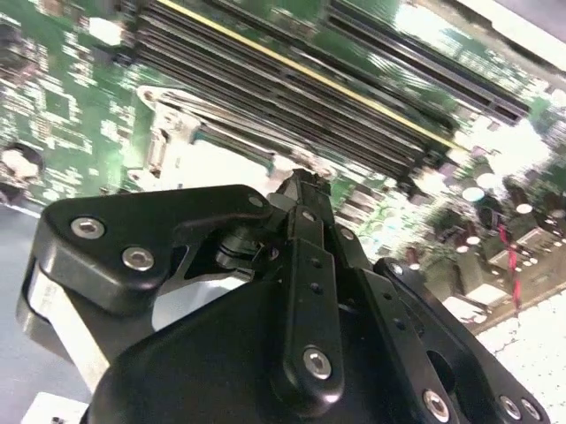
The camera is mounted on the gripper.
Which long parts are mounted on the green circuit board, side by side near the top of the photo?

Long, mostly dark slots

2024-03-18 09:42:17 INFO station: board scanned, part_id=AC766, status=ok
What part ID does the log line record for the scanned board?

The log line records the part ID AC766.

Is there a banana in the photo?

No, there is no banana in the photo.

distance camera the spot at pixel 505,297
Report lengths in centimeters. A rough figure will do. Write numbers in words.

eighteen centimetres

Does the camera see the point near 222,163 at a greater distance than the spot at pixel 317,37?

yes

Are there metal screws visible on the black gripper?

Yes, there are.

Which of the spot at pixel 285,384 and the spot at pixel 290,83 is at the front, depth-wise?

the spot at pixel 285,384

